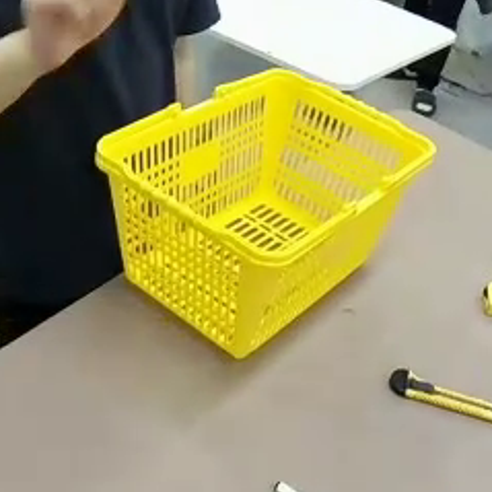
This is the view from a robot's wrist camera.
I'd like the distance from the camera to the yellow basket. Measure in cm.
~105 cm
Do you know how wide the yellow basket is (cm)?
~31 cm
